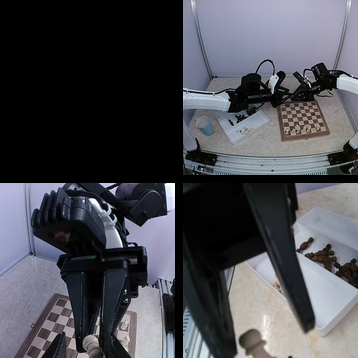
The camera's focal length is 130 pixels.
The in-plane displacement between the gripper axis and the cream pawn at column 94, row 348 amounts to 0.007 metres to the right and 0.008 metres down.
